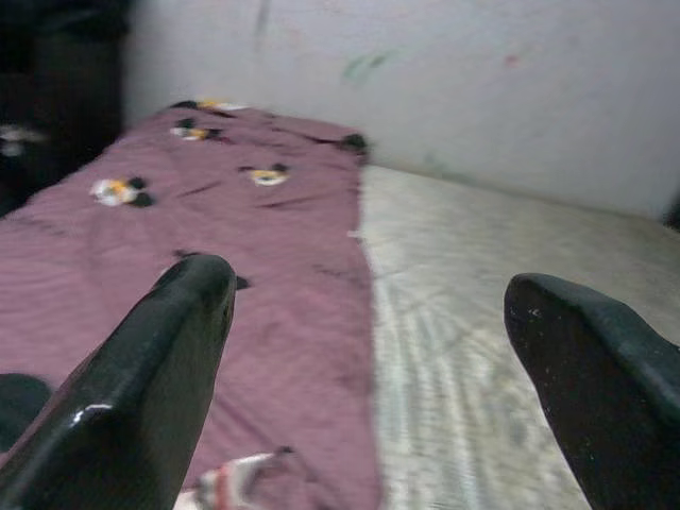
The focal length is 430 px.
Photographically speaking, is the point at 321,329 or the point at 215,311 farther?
the point at 321,329

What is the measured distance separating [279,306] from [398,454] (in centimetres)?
27.2

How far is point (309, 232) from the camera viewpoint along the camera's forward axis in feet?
2.850

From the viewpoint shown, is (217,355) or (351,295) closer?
(217,355)

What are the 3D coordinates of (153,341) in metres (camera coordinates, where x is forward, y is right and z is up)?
(0.064, -0.028, -0.013)

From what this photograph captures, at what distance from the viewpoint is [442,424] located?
21.78 inches

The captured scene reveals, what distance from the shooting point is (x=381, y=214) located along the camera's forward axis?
1087 millimetres

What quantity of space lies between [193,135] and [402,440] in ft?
3.185

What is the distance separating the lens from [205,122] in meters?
1.217

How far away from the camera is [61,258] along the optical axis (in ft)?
2.157

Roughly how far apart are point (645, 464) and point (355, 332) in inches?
23.41

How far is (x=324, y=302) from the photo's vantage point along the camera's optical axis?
68.7 centimetres

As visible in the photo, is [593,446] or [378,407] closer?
[593,446]

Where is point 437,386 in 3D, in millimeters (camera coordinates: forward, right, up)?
(611, 133, -186)

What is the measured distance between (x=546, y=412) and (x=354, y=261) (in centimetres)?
72.7

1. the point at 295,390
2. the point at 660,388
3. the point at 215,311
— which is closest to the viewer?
the point at 660,388

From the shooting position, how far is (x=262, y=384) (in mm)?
521

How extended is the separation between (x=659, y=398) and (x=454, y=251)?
3.146 feet

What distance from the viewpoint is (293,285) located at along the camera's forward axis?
2.332 feet

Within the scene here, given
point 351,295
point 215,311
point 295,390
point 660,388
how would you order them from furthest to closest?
point 351,295, point 295,390, point 215,311, point 660,388

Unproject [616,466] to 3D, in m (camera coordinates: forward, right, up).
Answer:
(0.065, 0.041, -0.032)

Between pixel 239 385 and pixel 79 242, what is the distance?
40.2 centimetres

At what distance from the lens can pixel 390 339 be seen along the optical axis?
26.64 inches
